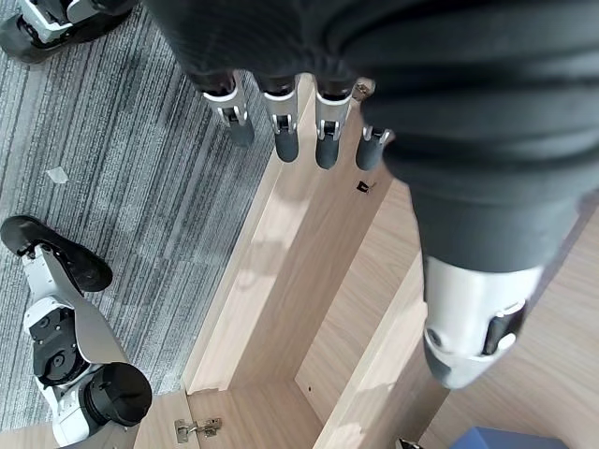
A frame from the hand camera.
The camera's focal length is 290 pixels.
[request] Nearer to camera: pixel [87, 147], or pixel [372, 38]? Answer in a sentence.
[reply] That's pixel [372, 38].
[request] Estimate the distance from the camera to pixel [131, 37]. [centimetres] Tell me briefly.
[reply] Approximately 47.8 cm.
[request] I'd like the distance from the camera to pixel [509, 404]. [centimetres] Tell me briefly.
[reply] Estimated at 55.6 cm.
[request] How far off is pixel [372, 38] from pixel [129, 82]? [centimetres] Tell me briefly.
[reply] Straight line: 59.1 cm.
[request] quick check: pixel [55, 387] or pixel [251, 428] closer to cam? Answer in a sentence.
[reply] That would be pixel [55, 387].
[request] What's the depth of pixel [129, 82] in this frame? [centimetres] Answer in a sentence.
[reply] It's 50.1 cm away.
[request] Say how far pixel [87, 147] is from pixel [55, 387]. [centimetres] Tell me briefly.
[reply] Approximately 37.9 cm.
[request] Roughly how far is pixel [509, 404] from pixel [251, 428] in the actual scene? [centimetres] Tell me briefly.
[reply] About 57.1 cm apart.
